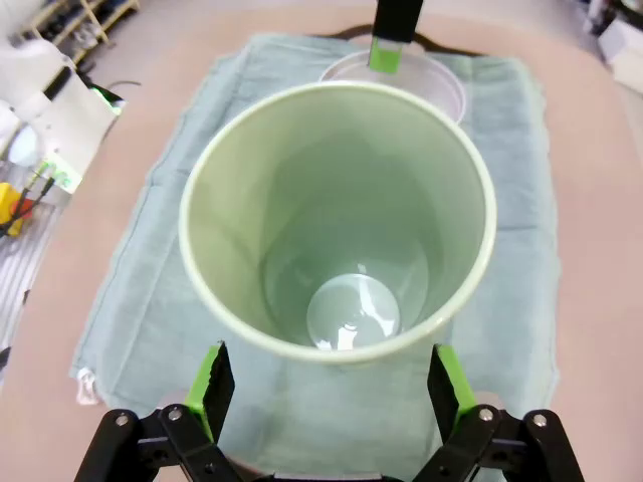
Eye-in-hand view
farthest of pixel 611,94 and pixel 278,102: pixel 611,94
farthest of pixel 607,345 and pixel 473,65: pixel 473,65
direct distance pixel 270,465–pixel 473,65: 0.395 meters
pixel 270,465 z distance from camera: 0.211 meters
range pixel 611,94 to pixel 607,345: 0.302 meters
pixel 337,286 depth estimate: 0.237 meters
dist pixel 278,102 to pixel 599,382: 0.275 meters
